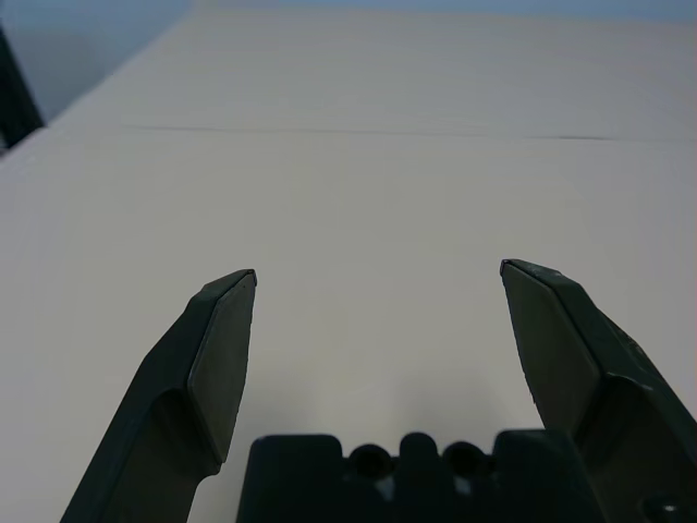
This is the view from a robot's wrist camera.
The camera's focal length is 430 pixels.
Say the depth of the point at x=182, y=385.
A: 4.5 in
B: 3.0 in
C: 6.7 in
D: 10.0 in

B

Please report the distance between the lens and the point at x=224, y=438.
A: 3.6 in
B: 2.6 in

A

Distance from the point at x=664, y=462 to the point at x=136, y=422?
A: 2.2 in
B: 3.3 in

B

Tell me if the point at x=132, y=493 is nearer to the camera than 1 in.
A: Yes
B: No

B

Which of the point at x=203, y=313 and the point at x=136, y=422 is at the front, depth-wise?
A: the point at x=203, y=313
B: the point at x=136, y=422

B

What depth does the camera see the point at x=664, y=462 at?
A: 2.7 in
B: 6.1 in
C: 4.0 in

A

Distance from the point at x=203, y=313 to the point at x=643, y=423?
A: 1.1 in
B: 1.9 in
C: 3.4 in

C

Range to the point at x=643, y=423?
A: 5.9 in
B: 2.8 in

B

